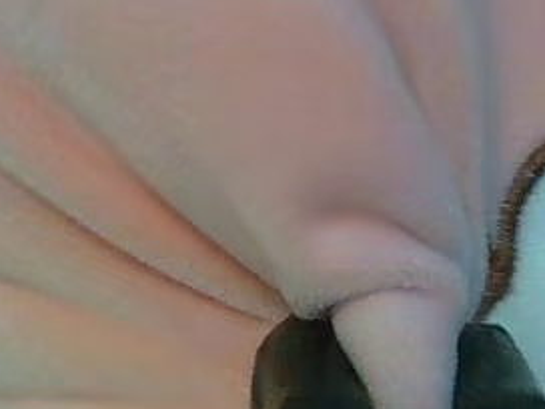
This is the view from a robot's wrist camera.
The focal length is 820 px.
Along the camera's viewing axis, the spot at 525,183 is 105 mm out.
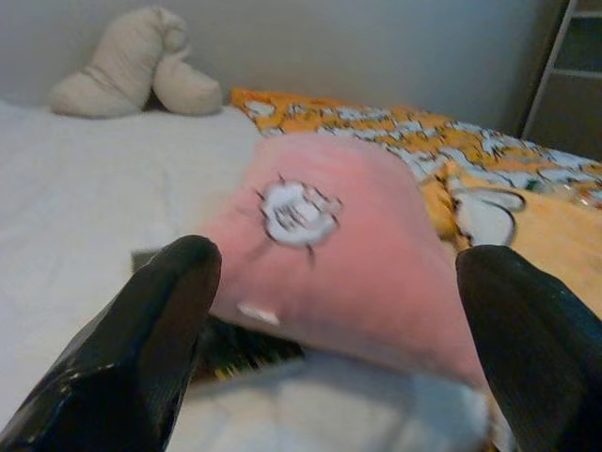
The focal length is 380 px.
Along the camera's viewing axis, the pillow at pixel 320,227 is 315 mm out.
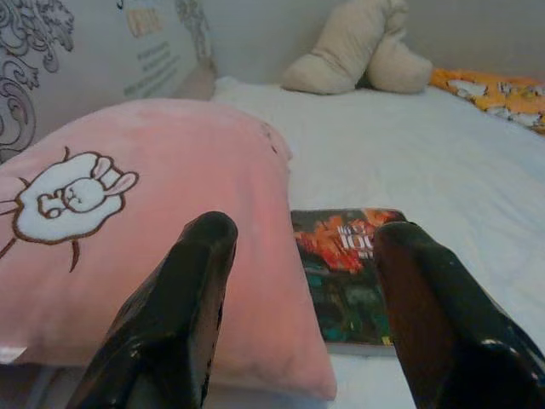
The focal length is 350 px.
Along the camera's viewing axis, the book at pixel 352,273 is 347 mm out.
